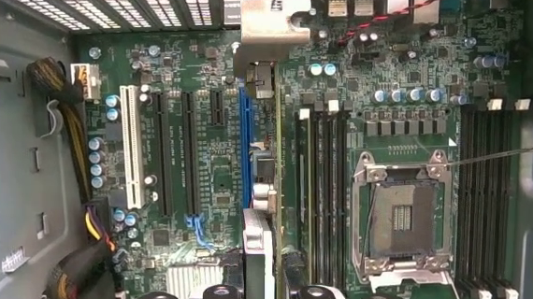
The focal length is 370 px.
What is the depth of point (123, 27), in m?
0.243
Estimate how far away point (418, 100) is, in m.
0.267
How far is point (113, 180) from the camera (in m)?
0.265
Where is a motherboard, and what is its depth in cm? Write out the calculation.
Pixel: (364, 122)
Edges: (89, 137), (514, 170)
Span in the image = √((514 - 89)² + (170 - 137)²) = 426 px
True span ≈ 31.6 cm
Distance = focal length × true span / span in the image = 370 × 31.6 / 426 = 27.4 cm
